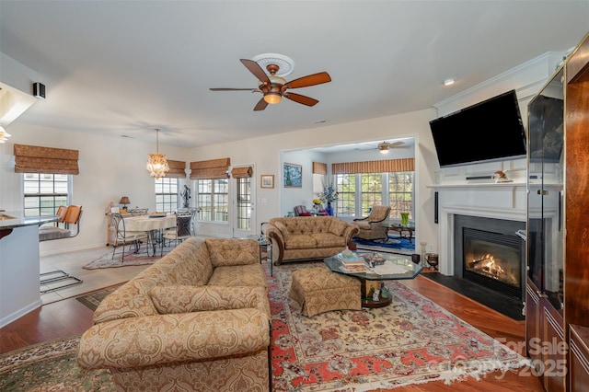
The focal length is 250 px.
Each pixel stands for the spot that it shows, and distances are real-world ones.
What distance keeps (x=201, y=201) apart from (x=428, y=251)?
6.55 metres

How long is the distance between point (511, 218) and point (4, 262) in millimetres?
5675

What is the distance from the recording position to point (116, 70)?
9.53ft

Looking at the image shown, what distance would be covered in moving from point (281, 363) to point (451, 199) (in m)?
3.45

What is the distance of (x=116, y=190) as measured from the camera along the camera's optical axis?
21.0 feet

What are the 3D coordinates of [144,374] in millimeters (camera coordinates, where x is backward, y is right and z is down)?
(-1232, -736, 881)

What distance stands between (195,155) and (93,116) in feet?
11.2

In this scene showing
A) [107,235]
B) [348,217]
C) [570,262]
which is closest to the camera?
[570,262]

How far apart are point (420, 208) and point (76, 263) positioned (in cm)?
642

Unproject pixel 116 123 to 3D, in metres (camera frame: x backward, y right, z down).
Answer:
(-5.11, -3.63, -1.47)

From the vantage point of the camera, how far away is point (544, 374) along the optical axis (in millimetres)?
1660

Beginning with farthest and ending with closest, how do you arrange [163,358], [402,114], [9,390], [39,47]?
[402,114] > [39,47] > [9,390] > [163,358]

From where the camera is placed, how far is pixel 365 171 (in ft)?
26.9

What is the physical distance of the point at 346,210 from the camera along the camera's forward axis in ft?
29.1

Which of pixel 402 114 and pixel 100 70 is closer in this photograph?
pixel 100 70

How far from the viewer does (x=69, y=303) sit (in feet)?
10.00

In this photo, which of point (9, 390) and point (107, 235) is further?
point (107, 235)

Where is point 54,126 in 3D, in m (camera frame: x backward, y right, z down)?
(-5.31, -5.08, -1.47)

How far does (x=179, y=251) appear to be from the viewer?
2336 millimetres

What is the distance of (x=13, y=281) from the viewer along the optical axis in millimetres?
2691

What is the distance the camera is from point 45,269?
4.39 m

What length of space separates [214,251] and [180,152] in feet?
19.2

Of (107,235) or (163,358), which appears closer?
(163,358)
